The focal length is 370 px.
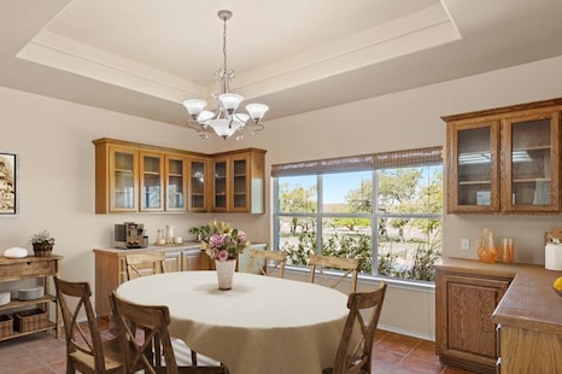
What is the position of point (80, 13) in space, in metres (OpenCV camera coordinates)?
(-1.61, -1.38, 2.90)

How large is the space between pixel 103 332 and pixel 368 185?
3.49m

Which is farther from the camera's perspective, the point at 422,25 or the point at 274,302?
the point at 422,25

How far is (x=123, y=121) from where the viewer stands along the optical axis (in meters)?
4.76

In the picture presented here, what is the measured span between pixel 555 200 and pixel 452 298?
1104 millimetres

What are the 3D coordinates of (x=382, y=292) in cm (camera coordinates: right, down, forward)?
(53, 56, 195)

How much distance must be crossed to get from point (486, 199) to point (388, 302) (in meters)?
1.49

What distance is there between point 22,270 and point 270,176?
10.6ft

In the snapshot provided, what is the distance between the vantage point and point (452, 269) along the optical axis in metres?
3.23

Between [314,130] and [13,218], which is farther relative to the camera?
[314,130]

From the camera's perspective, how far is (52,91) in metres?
3.80

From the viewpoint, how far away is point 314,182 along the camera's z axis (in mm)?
4985

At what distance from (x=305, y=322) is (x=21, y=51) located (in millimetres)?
3134

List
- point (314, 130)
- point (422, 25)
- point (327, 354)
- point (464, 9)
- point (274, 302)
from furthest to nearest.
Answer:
point (314, 130) → point (422, 25) → point (464, 9) → point (274, 302) → point (327, 354)

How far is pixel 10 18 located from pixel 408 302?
4.33 metres

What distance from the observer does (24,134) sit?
149 inches

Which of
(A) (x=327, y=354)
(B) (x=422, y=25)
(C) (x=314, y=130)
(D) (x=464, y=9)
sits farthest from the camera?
(C) (x=314, y=130)

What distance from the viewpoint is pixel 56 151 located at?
4.05 meters

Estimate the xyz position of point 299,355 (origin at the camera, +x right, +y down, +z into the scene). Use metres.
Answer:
(0.09, 0.81, 1.72)

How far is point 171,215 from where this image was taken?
5.26 m

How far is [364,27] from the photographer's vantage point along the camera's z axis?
334cm

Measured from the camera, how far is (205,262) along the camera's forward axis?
499cm

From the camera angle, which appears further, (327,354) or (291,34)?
(291,34)
